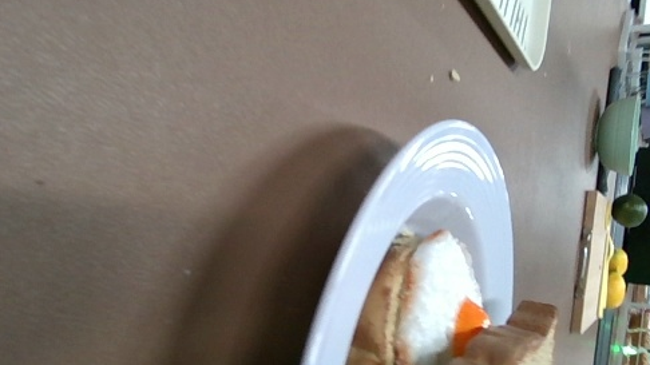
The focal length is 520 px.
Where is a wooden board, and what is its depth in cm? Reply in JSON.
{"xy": [594, 248], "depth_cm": 90.0}
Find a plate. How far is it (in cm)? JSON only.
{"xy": [443, 183], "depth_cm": 21.1}
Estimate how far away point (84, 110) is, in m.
0.111
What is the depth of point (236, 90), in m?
0.148
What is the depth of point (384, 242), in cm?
17.0
